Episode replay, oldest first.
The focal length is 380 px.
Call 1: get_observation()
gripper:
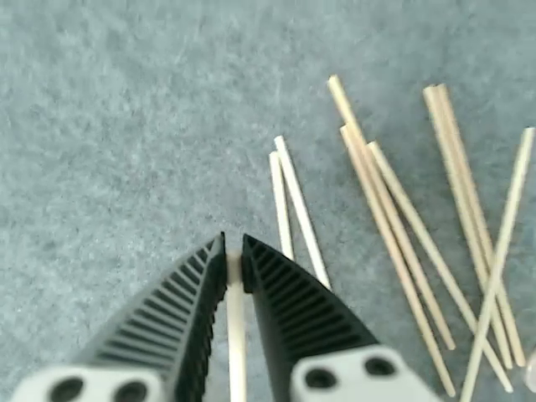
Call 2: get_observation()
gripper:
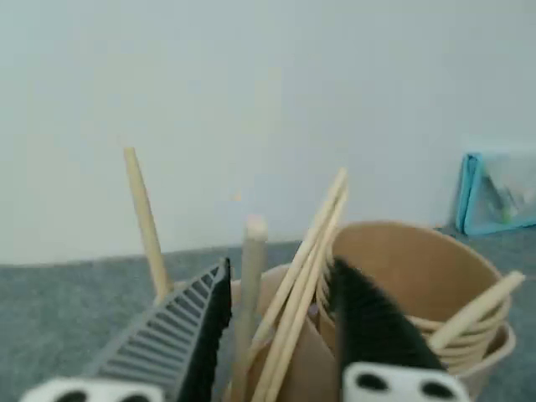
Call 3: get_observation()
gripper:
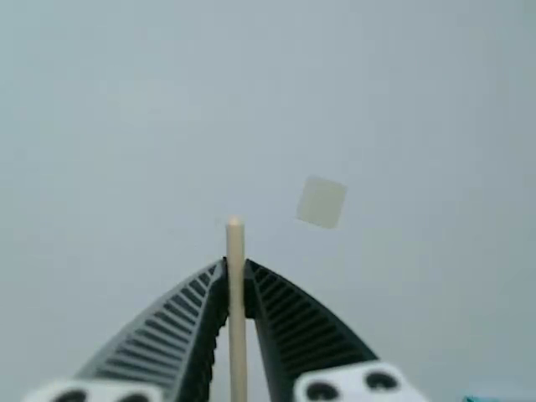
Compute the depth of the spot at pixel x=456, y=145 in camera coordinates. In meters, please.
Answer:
0.440 metres
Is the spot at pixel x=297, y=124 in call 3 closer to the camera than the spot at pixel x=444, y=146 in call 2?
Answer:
Yes
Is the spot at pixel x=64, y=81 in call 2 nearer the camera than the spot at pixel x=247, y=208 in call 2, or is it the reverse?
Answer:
The spot at pixel x=64, y=81 in call 2
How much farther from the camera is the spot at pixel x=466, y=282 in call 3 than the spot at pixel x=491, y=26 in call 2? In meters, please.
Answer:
0.065 metres
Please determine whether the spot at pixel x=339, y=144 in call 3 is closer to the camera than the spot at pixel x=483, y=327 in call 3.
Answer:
Yes
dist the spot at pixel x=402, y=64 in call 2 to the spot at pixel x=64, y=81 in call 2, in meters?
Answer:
0.348 metres
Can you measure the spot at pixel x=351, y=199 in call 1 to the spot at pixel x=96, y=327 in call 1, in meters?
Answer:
0.181 metres
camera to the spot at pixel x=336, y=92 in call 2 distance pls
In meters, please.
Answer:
0.423 metres
